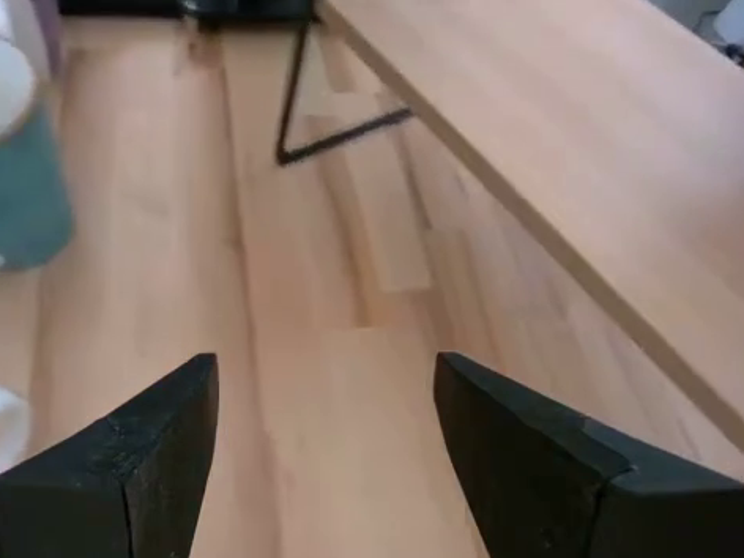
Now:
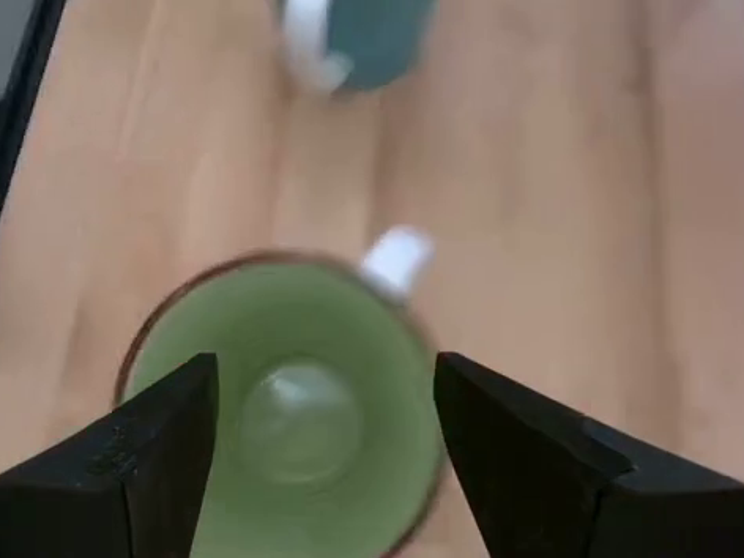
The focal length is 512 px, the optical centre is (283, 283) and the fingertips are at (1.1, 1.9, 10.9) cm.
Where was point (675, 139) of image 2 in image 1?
[259, 276]
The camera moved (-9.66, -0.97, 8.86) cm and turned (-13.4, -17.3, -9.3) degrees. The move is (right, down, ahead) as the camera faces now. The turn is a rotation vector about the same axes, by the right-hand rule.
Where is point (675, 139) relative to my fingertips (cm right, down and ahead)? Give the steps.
Same point in image 1: (259, 276)
Lens distortion: small
Corrected for the turn = (259, 276) rotated by (13.4, 17.3, 9.3) degrees = (430, 160)
Shift in x = 430 - 675 = -245 px
Pixels from centre = 430 - 283 = 147 px
Depth = (focal length · move right - pixels from centre · move ahead) / shift = (512 · (-9.66) - 147 · 8.86) / (-245) = (-4945.92 - 1302.42) / (-245) = -6248.34 / (-245) = 25.5 cm
Right of the camera ≈ 19.8 cm
Down from the camera ≈ -7.3 cm
Offset = (right, down, depth) - fingertips = (19.8, -7.3, 25.5) - (1.1, 1.9, 10.9) = (18.7, -9.2, 14.6) cm
Between the fingers? no
